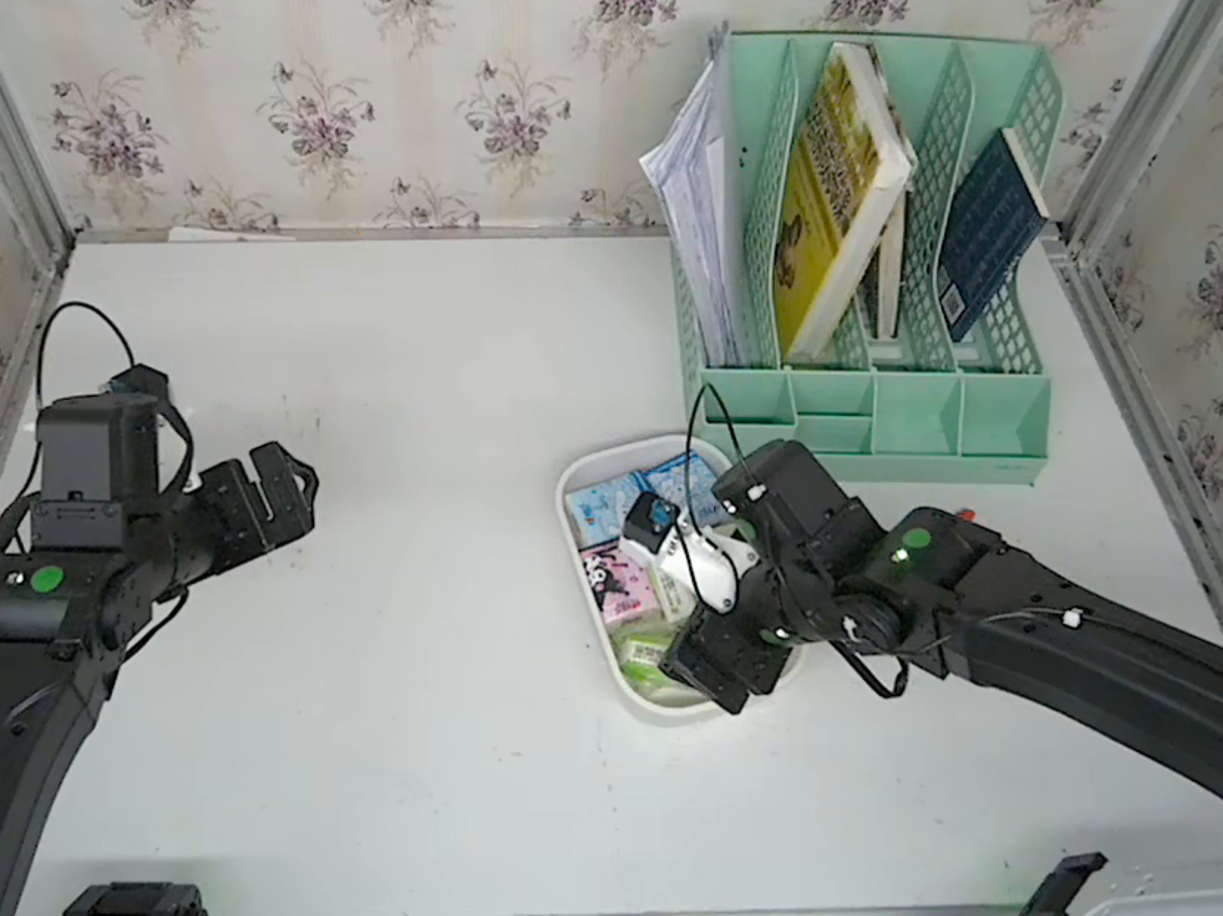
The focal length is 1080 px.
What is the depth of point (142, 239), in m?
1.251
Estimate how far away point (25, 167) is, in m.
1.160
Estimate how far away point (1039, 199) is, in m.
1.007
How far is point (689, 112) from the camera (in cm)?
91.3
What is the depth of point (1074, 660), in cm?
51.9
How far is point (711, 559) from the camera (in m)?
0.730
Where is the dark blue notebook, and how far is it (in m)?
(996, 216), 1.061 m
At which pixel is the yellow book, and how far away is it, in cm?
(851, 161), 96.1 cm
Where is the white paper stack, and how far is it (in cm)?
(691, 162), 87.9 cm
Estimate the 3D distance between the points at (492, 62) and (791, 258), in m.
0.368
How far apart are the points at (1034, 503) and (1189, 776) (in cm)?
55.3
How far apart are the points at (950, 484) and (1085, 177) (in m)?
0.441
